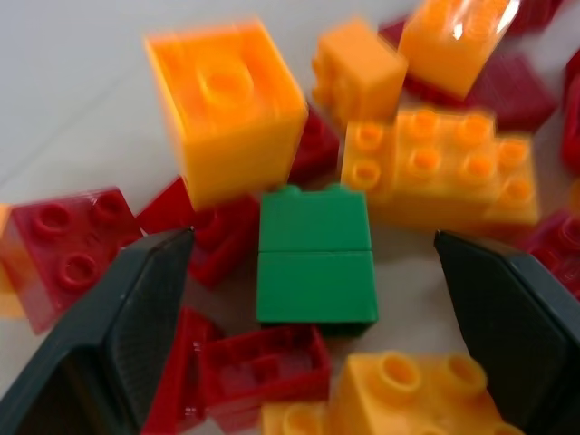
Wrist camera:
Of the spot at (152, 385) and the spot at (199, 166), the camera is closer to the spot at (152, 385).
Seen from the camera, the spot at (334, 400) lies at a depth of 8.7 cm.
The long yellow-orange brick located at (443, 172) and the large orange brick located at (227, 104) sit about 6.6 cm from each other.
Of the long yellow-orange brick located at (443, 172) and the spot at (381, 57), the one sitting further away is the spot at (381, 57).
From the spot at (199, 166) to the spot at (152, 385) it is 5.3 cm.
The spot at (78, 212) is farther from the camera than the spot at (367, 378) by 2.9 cm.
